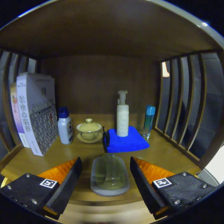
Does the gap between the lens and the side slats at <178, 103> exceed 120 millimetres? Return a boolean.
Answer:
true
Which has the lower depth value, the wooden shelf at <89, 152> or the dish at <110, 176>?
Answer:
dish
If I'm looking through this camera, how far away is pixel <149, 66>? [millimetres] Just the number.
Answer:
389
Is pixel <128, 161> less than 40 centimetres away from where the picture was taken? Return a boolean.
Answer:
true
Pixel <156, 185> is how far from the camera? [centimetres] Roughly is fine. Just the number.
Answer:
6
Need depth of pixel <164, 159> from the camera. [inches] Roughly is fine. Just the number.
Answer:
9
